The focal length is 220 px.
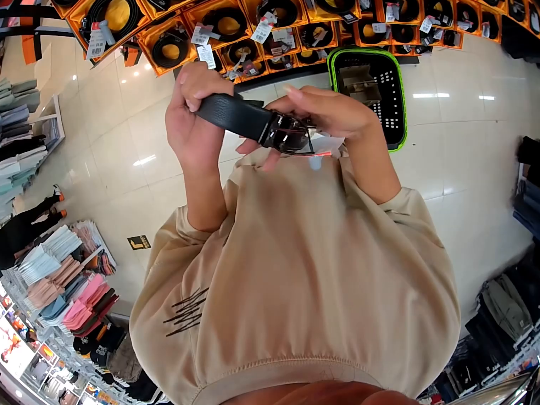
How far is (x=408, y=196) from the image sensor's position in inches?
13.10

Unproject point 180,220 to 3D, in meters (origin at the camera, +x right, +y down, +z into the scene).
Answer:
(-0.170, 0.033, 0.393)

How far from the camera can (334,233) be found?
11.13 inches

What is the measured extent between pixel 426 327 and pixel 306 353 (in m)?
0.148

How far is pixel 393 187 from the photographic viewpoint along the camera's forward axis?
0.320 meters

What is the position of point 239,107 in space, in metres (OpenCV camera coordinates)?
(-0.031, -0.100, 0.213)

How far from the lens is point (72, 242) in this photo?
1362mm

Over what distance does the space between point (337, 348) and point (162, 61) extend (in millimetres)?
752

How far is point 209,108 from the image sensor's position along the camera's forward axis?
21.4 centimetres

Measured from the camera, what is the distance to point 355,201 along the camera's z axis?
0.395 metres

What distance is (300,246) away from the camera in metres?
0.267

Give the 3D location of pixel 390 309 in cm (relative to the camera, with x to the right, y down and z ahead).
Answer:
(13.1, 11.5, 19.0)

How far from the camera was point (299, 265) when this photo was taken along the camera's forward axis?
0.241m

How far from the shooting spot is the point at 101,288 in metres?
1.604
